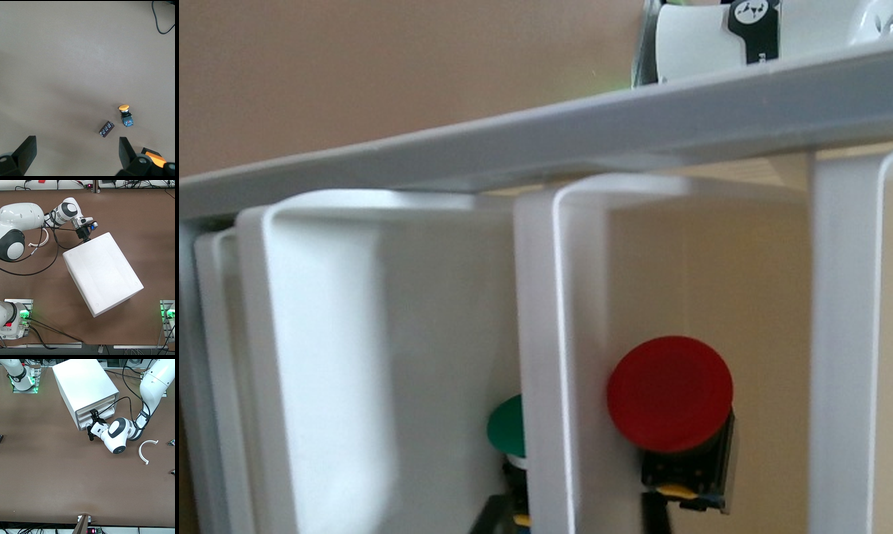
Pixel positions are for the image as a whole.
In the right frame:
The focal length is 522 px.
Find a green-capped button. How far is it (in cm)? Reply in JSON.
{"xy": [506, 425], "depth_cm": 20.7}
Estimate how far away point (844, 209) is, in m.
0.092
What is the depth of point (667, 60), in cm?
60.7
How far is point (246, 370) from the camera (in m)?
0.178
